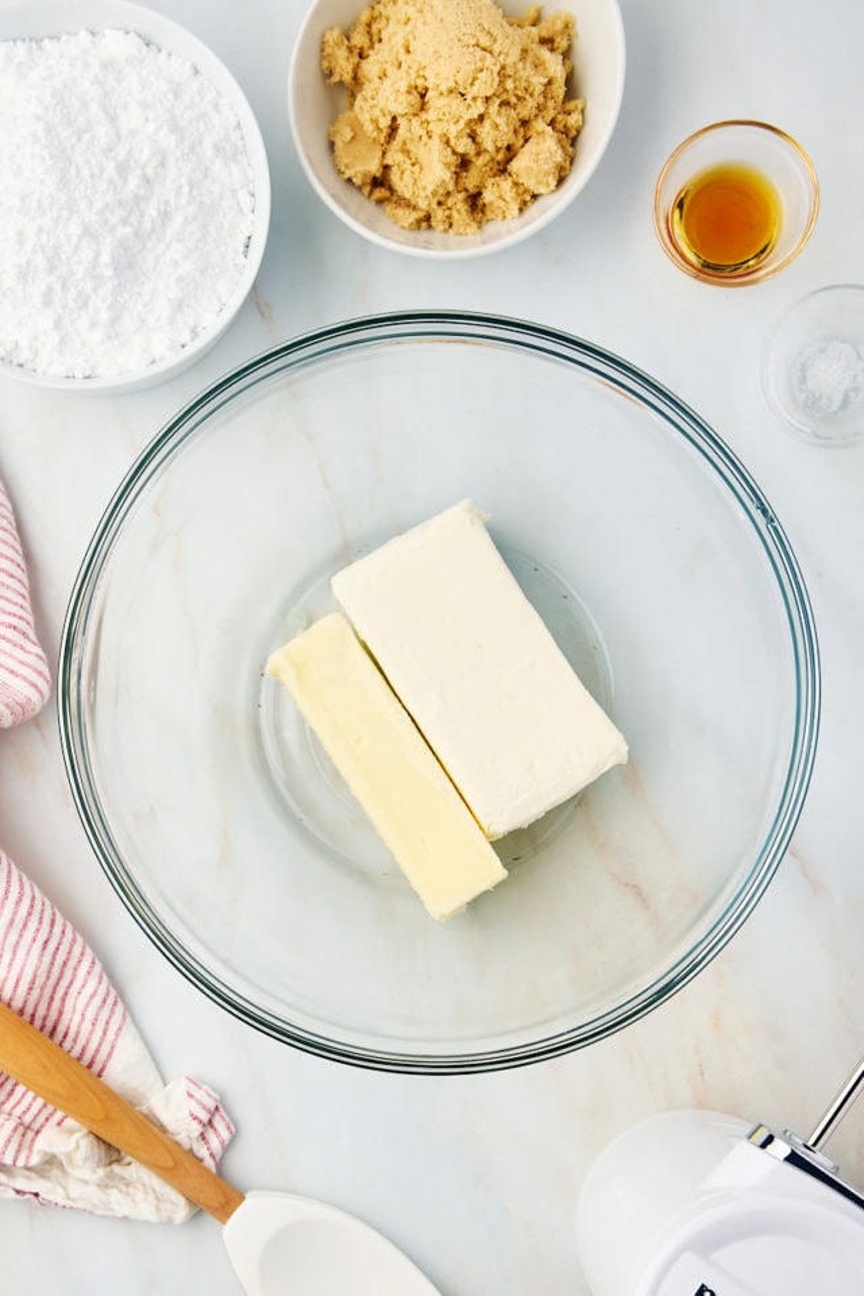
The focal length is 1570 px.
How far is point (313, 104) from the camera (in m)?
0.584
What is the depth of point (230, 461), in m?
0.596
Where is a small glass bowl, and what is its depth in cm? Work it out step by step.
Location: (760, 159)
Edges: (654, 204), (817, 182)
Apparent size = sqrt((817 - 654)^2 + (204 - 182)^2) = 164 px
True size: about 6.4 cm
Distance from the camera = focal length * true size / apparent size = 1570 * 6.4 / 164 = 61.3 cm
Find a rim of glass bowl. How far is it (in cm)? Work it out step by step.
Location: (523, 343)
Edges: (420, 311), (474, 1067)
Apparent size = sqrt((474 - 420)^2 + (1067 - 311)^2) = 758 px
True size: about 27.4 cm
Distance from the camera = focal length * true size / apparent size = 1570 * 27.4 / 758 = 56.8 cm
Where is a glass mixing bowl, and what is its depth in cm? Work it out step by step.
Location: (605, 598)
Edges: (70, 776), (805, 598)
Apparent size = sqrt((805 - 70)^2 + (776 - 598)^2) = 756 px
True size: about 28.7 cm
Distance from the camera = focal length * true size / apparent size = 1570 * 28.7 / 756 = 59.6 cm
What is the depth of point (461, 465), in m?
0.601
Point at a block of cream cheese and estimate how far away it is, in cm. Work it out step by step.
Location: (478, 671)
Edges: (394, 539), (562, 801)
Apparent size = sqrt((562 - 394)^2 + (801 - 539)^2) = 311 px
True size: about 11.2 cm
Distance from the camera = focal length * true size / apparent size = 1570 * 11.2 / 311 = 56.5 cm
